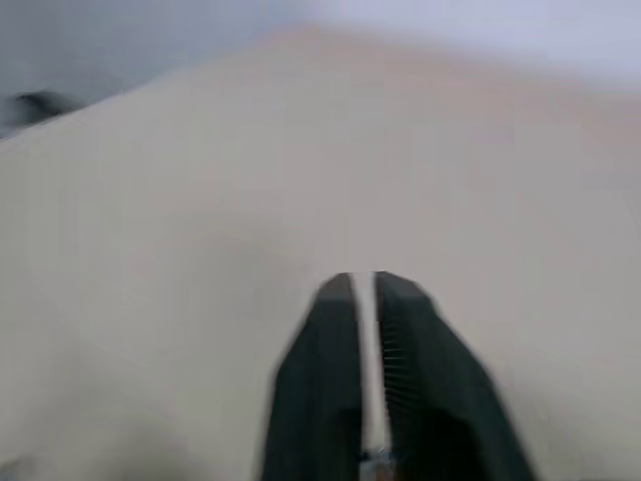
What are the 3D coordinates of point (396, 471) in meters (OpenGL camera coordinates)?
(0.013, -0.041, -0.071)

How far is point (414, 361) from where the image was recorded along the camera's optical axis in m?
0.07

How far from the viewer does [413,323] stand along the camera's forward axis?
0.07 meters

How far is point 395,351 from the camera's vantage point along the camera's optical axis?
0.07m

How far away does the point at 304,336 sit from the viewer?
2.91 inches

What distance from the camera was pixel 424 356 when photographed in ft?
0.22

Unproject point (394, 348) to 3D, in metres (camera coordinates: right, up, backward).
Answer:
(0.014, -0.020, -0.075)

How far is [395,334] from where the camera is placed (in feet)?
0.25

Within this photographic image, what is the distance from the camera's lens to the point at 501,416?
6.4cm

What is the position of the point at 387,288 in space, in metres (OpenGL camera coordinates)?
(0.014, -0.010, -0.086)

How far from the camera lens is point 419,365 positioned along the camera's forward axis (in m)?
0.07

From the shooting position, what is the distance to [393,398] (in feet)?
0.24
